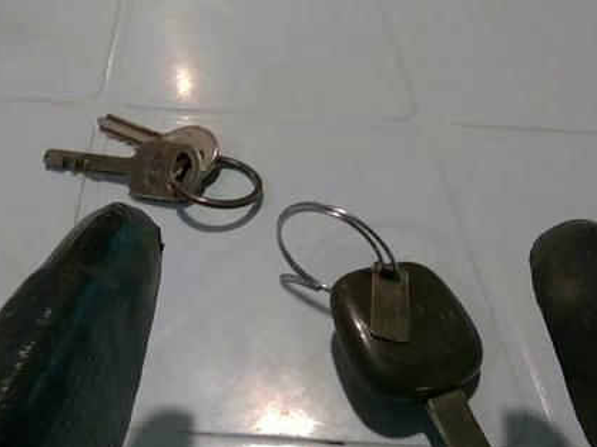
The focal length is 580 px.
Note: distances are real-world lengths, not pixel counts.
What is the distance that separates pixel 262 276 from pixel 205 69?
10.4cm

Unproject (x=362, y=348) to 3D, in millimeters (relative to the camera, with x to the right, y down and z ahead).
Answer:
(15, 28, 130)

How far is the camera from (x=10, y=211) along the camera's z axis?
0.177 meters

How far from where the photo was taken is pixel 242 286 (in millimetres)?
157

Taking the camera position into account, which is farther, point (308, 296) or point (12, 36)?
point (12, 36)

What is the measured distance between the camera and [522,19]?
25.6 cm

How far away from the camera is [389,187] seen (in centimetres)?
18.3

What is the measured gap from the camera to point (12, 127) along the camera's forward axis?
0.204 metres

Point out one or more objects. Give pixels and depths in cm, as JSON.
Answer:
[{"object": "black-headed key", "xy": [408, 330], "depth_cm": 13.2}]

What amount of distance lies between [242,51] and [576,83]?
133mm

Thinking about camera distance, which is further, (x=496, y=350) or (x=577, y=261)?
(x=496, y=350)

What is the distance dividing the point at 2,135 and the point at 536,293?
7.04 inches

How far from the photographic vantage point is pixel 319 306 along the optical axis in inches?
6.02

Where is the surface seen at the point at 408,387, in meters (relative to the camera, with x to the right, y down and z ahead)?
(0.024, 0.036, 0.126)

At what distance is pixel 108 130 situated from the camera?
0.651 ft

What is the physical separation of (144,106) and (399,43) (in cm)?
10.7

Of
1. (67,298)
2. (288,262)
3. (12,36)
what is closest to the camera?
(67,298)

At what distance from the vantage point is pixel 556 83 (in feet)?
0.731
